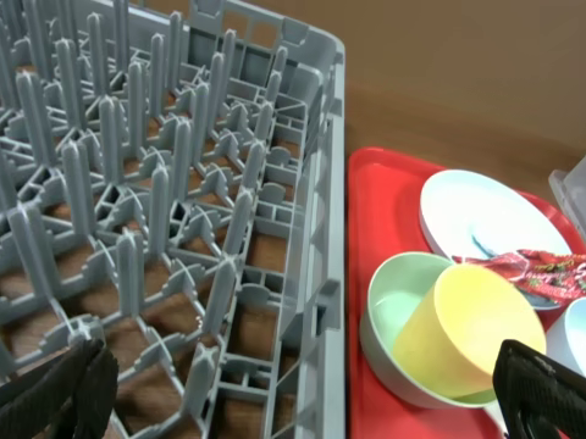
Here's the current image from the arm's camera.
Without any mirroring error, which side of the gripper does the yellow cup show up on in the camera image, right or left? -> Right.
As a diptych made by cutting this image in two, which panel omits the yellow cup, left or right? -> Left.
